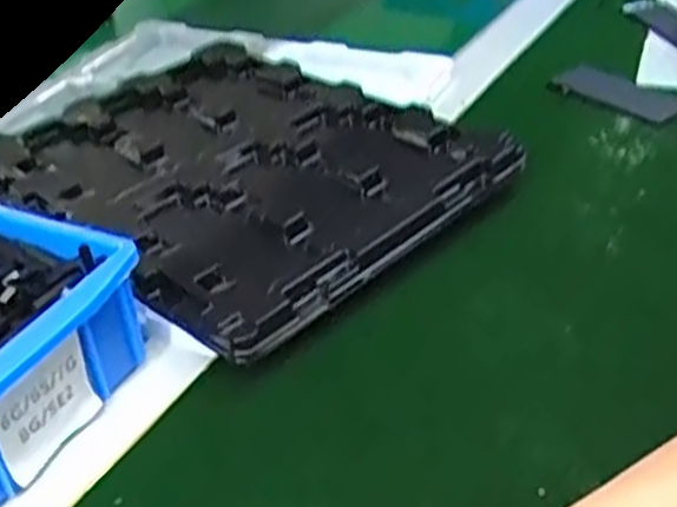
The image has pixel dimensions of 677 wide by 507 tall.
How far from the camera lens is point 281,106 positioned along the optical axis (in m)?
0.57

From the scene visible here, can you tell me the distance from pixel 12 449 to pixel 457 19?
0.75 m

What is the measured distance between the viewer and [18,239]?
0.40 meters

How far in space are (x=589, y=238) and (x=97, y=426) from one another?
0.977 ft

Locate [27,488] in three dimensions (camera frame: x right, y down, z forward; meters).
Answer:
(-0.125, 0.095, 0.342)

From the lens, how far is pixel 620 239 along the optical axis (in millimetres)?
489

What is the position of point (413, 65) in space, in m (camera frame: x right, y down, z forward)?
(0.057, -0.143, 0.642)

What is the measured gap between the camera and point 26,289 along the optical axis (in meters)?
0.36

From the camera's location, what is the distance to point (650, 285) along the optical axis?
50.3 cm

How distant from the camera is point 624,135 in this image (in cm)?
60.2

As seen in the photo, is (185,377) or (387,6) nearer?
(185,377)

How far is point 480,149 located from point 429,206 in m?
0.06

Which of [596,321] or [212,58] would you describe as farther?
[212,58]

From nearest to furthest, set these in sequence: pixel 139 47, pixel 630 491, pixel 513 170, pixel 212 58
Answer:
pixel 630 491 → pixel 513 170 → pixel 212 58 → pixel 139 47

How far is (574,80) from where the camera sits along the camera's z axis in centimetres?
62.1

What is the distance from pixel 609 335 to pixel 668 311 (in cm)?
4.6

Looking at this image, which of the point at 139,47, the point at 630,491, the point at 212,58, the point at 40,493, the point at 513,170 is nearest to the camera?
the point at 630,491

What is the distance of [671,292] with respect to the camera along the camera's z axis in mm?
497

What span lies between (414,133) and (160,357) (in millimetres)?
230

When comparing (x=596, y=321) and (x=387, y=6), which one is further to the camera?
(x=387, y=6)

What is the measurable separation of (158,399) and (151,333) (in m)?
0.05

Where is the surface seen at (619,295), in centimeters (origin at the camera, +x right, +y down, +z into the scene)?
(17.4, 2.6, 52.4)

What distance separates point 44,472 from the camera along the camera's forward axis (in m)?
0.35
